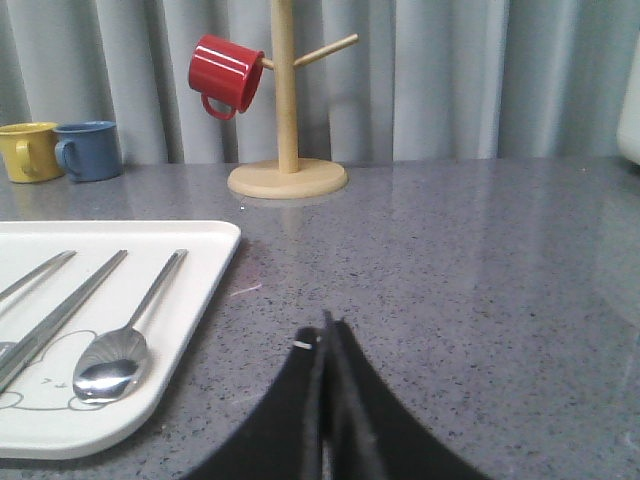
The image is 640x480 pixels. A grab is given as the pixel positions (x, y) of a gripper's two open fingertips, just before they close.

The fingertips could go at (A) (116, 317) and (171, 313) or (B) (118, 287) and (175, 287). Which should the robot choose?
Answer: A

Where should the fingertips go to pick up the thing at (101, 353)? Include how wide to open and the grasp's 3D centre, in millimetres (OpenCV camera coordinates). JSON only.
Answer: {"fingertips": [[125, 309], [167, 308]], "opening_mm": 28, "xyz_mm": [-114, 54, 331]}

